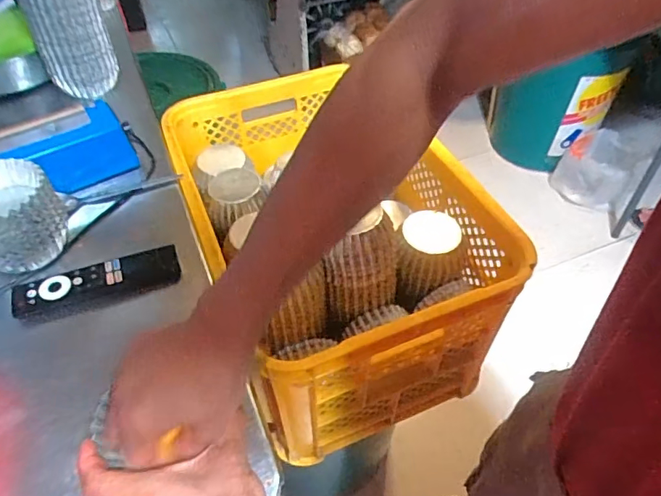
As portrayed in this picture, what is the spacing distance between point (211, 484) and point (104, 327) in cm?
22.9

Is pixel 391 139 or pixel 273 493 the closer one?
pixel 391 139

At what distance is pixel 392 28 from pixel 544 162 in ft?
5.57

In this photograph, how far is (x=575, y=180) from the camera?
1.76 m

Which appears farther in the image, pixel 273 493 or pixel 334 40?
pixel 334 40

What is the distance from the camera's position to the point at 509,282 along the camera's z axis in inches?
21.14

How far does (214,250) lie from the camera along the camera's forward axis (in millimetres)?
585

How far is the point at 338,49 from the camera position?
2.15 meters

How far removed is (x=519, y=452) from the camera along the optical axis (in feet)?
1.84

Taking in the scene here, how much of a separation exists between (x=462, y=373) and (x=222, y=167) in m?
0.48

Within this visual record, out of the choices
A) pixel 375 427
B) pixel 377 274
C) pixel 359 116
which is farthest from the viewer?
pixel 375 427

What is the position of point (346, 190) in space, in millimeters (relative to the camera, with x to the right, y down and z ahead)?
(11, -39, 334)

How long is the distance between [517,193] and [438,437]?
1.03 meters

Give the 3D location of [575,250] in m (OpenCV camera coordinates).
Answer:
(0.883, 0.009, 1.772)

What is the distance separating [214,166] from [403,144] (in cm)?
53.2

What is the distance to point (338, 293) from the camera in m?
0.61

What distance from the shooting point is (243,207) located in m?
0.71

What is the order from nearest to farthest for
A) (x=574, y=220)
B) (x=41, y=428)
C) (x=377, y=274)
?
1. (x=41, y=428)
2. (x=377, y=274)
3. (x=574, y=220)

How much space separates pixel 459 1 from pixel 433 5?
0.066ft

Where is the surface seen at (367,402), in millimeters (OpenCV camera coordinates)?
(47, 199, 630)

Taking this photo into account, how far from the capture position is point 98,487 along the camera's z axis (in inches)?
13.40

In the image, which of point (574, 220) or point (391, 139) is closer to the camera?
point (391, 139)

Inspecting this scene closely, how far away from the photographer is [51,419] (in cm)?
43.8
